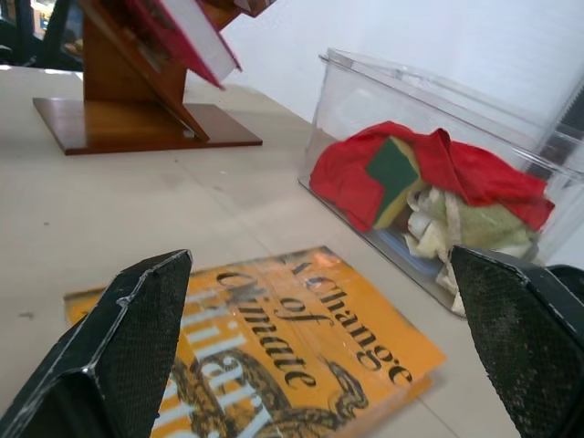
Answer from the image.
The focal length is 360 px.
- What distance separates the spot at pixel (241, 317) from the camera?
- 10.2 in.
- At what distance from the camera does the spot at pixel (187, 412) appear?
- 7.6 in.
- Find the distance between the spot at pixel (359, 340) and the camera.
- 10.5 in.
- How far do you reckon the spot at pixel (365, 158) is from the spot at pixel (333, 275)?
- 6.7 in.
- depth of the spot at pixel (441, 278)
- 15.0 in.
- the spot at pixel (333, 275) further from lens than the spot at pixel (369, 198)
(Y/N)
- N.
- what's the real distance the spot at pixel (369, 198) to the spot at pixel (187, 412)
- 12.2 in.
